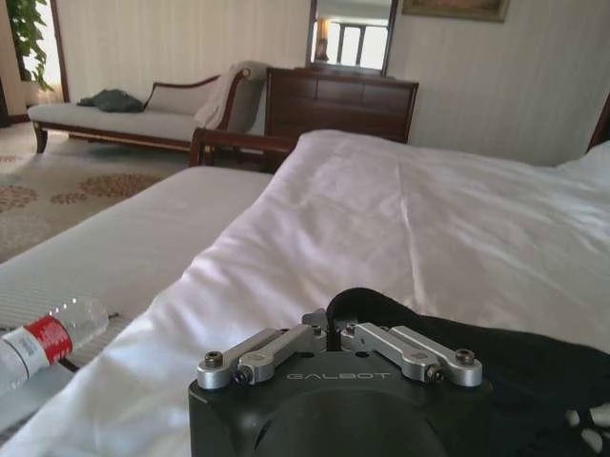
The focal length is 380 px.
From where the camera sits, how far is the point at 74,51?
11.371ft

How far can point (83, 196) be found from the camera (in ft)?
7.648

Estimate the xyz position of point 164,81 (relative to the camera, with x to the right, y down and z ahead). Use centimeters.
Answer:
(-131.1, -140.4, 346.8)

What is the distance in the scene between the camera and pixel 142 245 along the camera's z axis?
88.5 centimetres

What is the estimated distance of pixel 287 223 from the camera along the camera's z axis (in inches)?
24.62

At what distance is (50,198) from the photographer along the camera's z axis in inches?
88.68

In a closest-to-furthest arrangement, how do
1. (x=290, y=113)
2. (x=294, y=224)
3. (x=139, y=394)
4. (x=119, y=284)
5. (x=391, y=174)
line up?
(x=139, y=394) < (x=294, y=224) < (x=119, y=284) < (x=391, y=174) < (x=290, y=113)

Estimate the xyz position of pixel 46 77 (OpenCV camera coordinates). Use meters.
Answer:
(-2.933, -1.754, 4.218)

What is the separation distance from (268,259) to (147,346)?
0.206 m

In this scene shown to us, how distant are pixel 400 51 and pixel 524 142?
1.323 meters

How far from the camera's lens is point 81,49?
3.455 meters

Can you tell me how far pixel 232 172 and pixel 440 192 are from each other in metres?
0.919

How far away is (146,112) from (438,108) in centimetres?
254.1

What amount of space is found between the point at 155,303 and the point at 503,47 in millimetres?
3499

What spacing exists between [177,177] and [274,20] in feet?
7.720

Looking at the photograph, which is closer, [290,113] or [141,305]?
[141,305]

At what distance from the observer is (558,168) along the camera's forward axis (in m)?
1.547

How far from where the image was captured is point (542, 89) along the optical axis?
10.051 ft

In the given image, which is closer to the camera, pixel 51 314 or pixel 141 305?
pixel 51 314

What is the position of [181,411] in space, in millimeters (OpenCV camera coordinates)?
(-91, 131, 273)

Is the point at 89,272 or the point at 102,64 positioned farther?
the point at 102,64

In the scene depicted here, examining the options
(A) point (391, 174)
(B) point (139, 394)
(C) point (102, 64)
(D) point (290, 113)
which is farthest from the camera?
(C) point (102, 64)

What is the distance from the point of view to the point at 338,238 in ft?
1.912
